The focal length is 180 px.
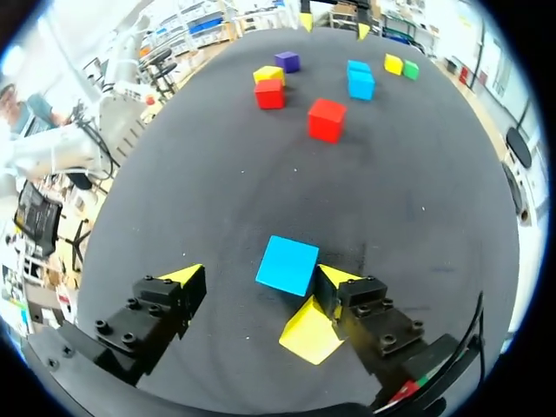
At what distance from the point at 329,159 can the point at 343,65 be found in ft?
0.792

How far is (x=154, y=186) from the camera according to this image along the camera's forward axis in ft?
0.621

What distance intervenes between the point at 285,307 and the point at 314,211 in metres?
0.076

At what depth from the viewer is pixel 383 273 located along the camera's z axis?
0.356ft

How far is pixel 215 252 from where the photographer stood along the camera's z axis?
0.141 meters

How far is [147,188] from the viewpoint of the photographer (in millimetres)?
191

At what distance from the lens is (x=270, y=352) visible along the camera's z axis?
0.099m

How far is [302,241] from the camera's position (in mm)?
132

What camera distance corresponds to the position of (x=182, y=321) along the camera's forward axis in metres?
0.066

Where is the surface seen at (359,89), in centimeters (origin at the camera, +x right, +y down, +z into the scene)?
(12.0, -14.7, 18.2)

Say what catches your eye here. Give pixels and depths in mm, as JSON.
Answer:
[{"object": "yellow cube", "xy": [310, 330], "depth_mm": 81}]

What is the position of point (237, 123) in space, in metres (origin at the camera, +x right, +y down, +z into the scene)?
(-0.035, -0.095, 0.206)

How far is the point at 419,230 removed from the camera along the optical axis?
0.373 feet

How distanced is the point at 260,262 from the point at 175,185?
0.124 m

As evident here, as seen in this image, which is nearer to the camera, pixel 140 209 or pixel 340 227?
pixel 340 227

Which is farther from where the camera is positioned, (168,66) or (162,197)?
(168,66)

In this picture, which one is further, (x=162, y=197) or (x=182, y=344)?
(x=162, y=197)

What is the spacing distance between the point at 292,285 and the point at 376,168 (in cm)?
13.0
